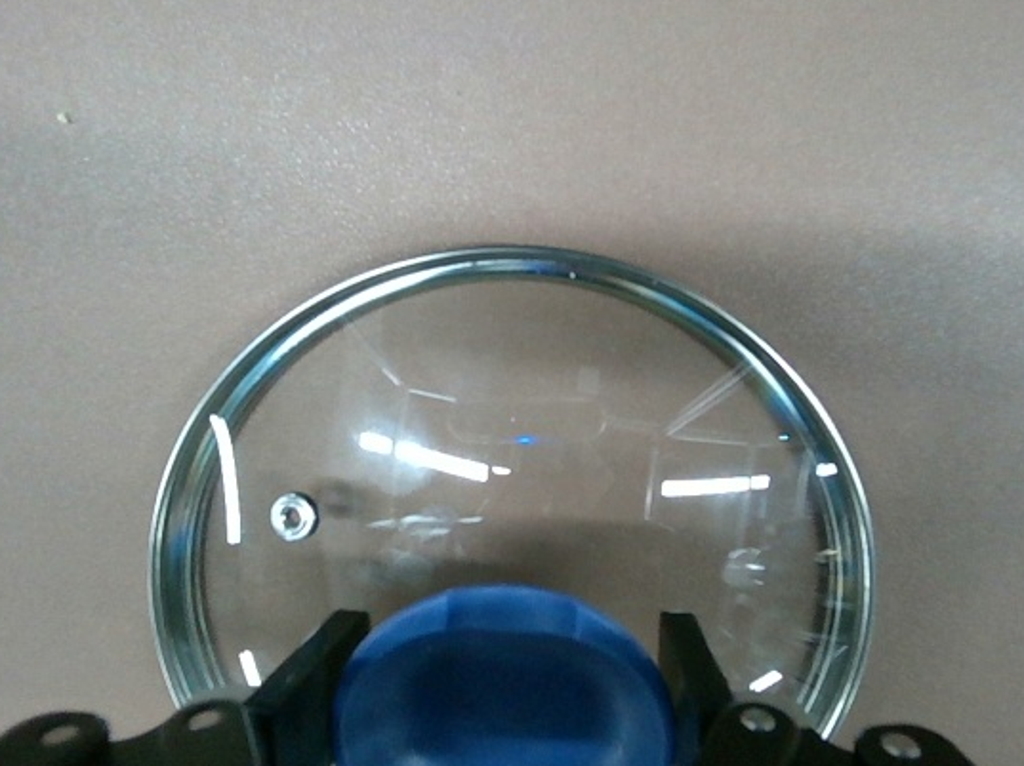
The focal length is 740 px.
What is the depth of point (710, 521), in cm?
17.8
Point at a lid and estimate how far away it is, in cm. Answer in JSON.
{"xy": [534, 416], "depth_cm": 17.3}
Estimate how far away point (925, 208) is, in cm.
17.0
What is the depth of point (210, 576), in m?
0.18
